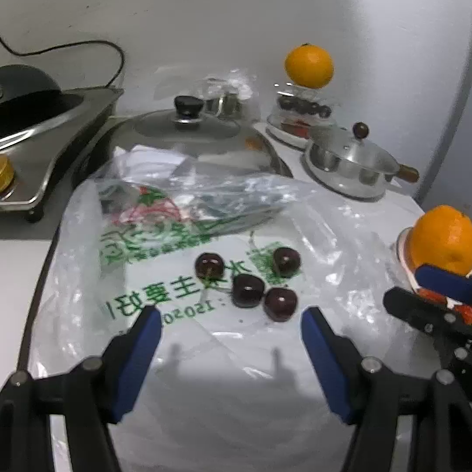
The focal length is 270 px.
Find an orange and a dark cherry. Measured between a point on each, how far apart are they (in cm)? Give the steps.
Orange: at (307, 64), depth ≈ 38.8 cm
Dark cherry: at (248, 288), depth ≈ 21.1 cm
Gap across the image ≈ 37.7 cm
Depth gap = 38.8 - 21.1 = 17.7 cm
Straight-line distance = sqrt(gap across the image^2 + depth gap^2) = sqrt(37.7^2 + 17.7^2) = 41.6 cm
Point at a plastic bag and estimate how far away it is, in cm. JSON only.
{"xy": [231, 438], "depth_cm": 13.9}
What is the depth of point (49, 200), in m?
0.287
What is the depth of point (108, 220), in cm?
23.8
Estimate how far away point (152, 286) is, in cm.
22.3
